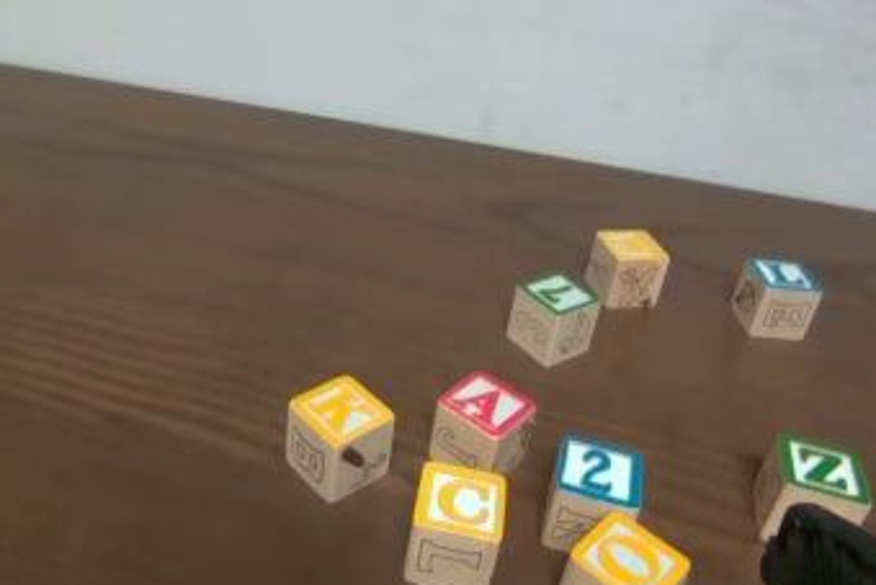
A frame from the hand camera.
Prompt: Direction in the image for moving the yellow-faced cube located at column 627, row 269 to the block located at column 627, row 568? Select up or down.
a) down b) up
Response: a

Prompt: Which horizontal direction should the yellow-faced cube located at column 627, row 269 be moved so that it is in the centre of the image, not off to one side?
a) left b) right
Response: a

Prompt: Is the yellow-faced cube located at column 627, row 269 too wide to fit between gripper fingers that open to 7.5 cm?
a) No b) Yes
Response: a

